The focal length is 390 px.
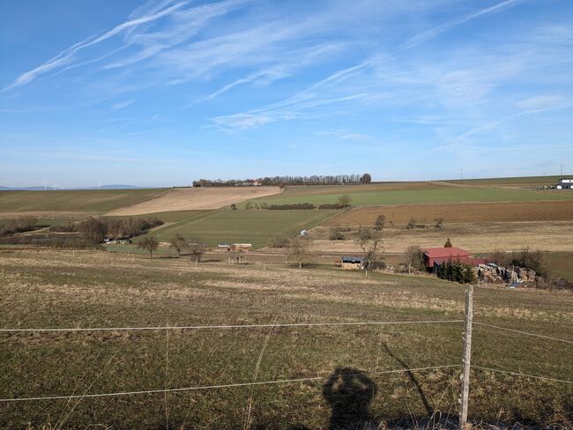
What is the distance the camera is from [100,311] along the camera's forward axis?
44.8 feet

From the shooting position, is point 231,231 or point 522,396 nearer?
point 522,396

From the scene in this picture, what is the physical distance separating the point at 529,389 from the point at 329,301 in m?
11.3

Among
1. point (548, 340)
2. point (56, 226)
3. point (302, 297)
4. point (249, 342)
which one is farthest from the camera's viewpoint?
point (56, 226)

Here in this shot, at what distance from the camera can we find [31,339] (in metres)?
10.2

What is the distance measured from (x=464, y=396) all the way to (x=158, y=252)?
2227 inches

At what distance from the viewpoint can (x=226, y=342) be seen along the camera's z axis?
10.8m

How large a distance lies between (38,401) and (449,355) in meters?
9.56

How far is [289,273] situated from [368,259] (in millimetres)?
18954

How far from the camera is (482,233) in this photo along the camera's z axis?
69.4 m

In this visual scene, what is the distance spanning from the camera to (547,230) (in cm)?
6725

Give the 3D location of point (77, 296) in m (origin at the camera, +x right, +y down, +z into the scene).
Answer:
(-8.37, 3.26, 15.74)

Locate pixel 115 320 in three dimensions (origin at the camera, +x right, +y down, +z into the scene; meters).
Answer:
(-5.48, 3.37, 12.59)

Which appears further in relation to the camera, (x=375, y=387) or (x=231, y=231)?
(x=231, y=231)

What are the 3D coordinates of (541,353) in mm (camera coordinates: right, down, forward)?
(7421, 4038, 11453)

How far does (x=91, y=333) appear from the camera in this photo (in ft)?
35.9

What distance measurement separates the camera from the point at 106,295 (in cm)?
1638

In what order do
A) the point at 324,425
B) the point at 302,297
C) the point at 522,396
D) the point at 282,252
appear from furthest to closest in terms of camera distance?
the point at 282,252 → the point at 302,297 → the point at 522,396 → the point at 324,425

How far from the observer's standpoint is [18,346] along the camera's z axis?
32.0 ft

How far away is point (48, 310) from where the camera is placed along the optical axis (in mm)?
13266

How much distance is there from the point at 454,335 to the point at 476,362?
2962 mm

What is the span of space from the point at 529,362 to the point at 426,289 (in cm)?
1616

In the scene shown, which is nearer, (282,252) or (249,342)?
(249,342)
